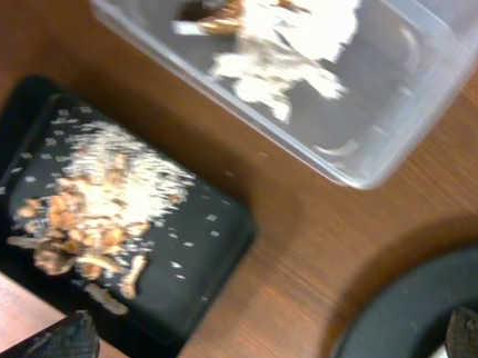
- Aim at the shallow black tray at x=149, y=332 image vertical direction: down
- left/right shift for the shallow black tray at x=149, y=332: left by 135 millimeters
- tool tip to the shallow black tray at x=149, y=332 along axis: 211 millimeters
